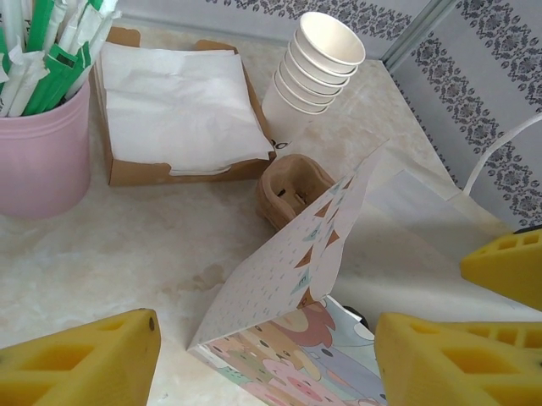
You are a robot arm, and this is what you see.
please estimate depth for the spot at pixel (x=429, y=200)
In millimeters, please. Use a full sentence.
The spot at pixel (x=429, y=200) sits 216 mm from the camera.
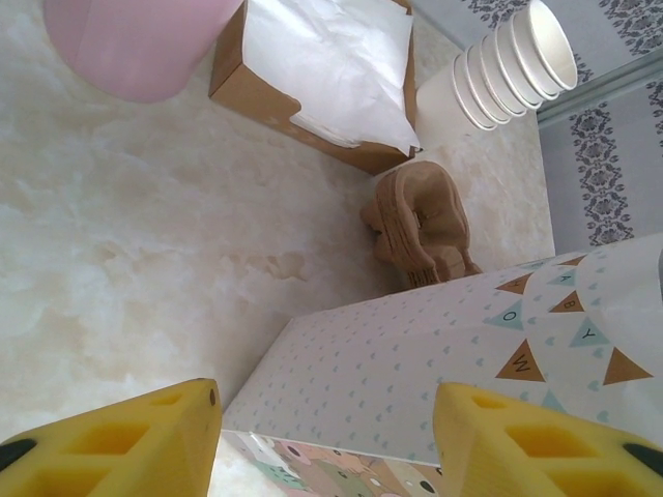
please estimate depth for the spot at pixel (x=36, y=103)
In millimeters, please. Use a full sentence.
The spot at pixel (x=36, y=103) sits 268 mm from the camera.
